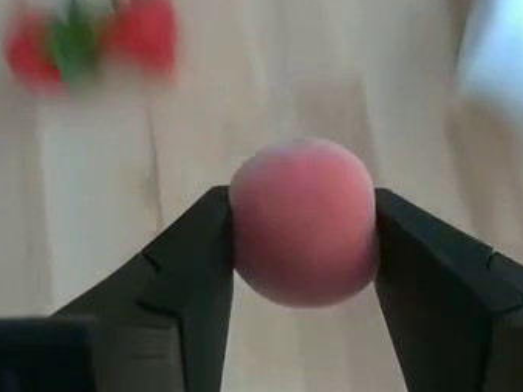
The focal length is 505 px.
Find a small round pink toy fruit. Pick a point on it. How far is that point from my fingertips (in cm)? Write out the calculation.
Where the fingertips would meet: at (314, 207), depth ≈ 10.9 cm
Small round pink toy fruit: at (302, 224), depth ≈ 8.8 cm
Ahead = object depth − fingertip depth = 8.8 − 10.9 = -2.1 cm
Right of the fingertips ≈ -0.4 cm
Down from the fingertips ≈ -0.1 cm
Straight-line distance = √(ahead² + right² + down²) = √((-2.1)² + (-0.4)² + (-0.1)²) = 2.1 cm
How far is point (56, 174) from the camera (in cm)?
20.1
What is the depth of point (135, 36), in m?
0.188
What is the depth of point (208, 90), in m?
0.207
